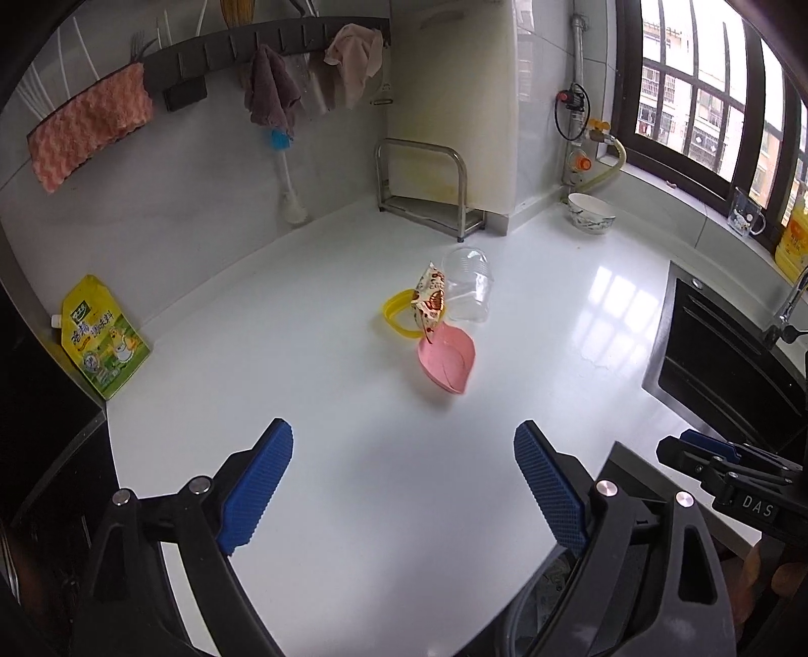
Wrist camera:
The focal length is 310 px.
How wide does the hand have to open to take the red-and-cream snack wrapper? Tell me briefly. I'd estimate 3.7 centimetres.
What's the depth to the red-and-cream snack wrapper? Tell me briefly. It's roughly 36.4 centimetres from the lens.
